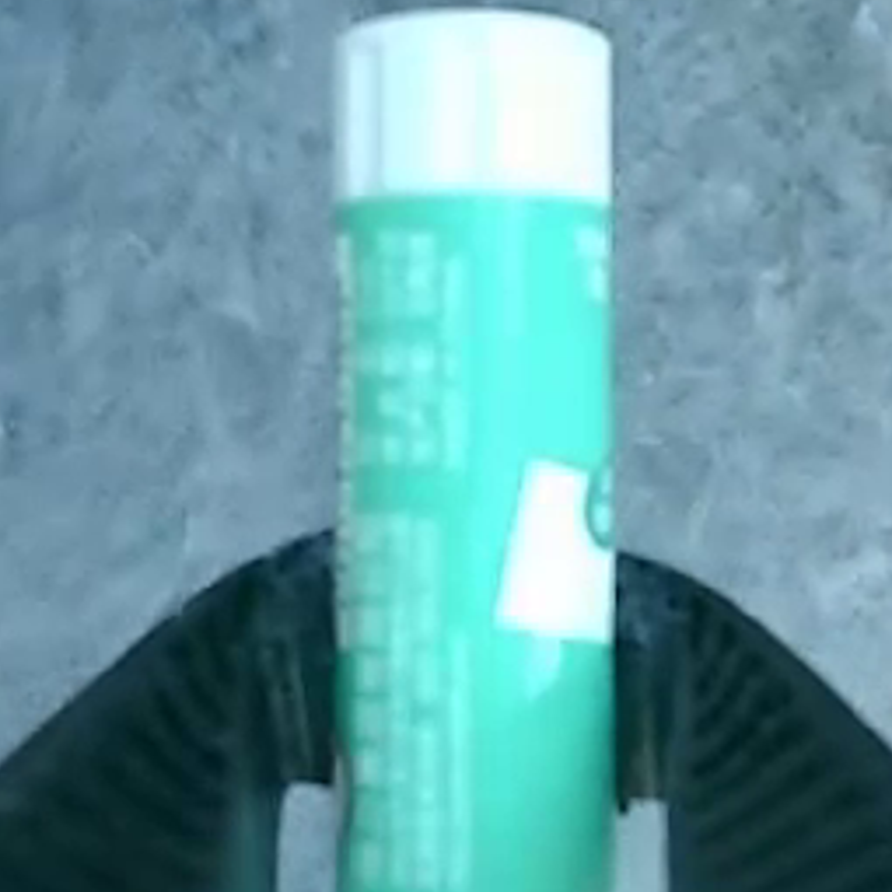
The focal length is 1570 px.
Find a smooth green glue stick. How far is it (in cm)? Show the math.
Position in the image: (473, 113)
Endpoints: (341, 564), (613, 564)
Size in the image = 613 - 341 = 272 px
Physical size ~ 1.9 cm
Depth = focal length * physical size / size in the image = 1570 * 1.9 / 272 = 11.0 cm
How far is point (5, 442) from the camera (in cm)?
22.2
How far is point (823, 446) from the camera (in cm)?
22.3
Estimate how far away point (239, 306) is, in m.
0.215
